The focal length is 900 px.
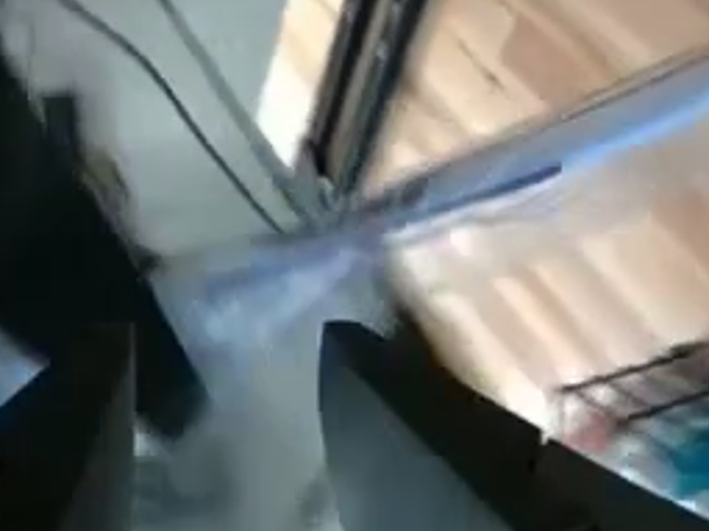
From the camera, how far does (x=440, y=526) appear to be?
0.082 metres

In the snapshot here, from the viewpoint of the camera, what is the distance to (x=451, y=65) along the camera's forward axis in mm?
716

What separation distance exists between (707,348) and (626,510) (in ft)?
1.747

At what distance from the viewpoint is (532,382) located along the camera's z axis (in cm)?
72.3

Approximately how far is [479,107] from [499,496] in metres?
0.649

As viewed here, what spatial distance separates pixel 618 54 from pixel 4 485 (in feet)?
1.853

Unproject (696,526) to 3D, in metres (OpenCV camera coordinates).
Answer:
(0.022, 0.018, 0.068)

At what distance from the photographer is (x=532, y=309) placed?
703mm

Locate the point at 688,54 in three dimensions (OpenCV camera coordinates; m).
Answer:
(0.180, -0.118, 0.536)

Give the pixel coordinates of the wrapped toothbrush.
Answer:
(579, 148)

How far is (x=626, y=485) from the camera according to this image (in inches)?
2.83

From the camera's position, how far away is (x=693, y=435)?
0.506 meters

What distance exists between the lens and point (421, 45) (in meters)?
0.746

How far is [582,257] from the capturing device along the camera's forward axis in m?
0.644

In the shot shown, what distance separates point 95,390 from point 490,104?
63.4 centimetres
